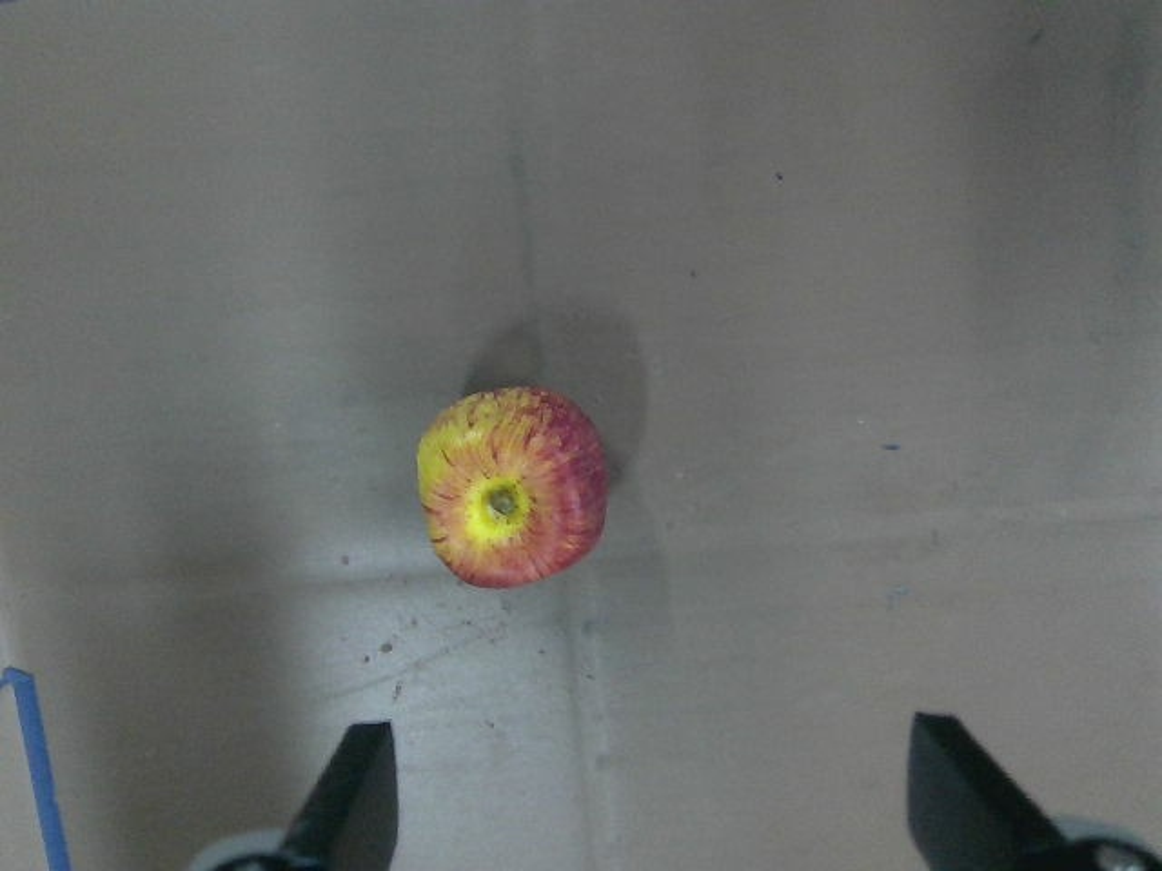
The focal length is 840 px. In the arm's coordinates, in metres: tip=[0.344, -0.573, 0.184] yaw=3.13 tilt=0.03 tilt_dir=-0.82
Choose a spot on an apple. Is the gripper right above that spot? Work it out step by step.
Apple: pixel (511, 461)
Spot straight below the gripper: (628, 549)
Gap right in the image ≈ -0.037 m
Gap up in the image ≈ 0.043 m
Image right, in the arm's axes = (cos(yaw), sin(yaw)) = (cos(3.13), sin(3.13)) = (-1.000, 0.012)
Image up, in the arm's axes = (-sin(yaw), cos(yaw)) = (-0.012, -1.000)
Move = gap right × image right + gap up × image up = -0.037 × (-1.000, 0.012) + 0.043 × (-0.012, -1.000) = (0.036, -0.043) m
New position = tip + move = (0.344, -0.573) + (0.036, -0.043) = (0.380, -0.616) m
Distance to move = √(0.036² + (-0.043)²) = 0.056 m
Lined up (within 0.02 m)? 0.056 ≥ 0.02, so no
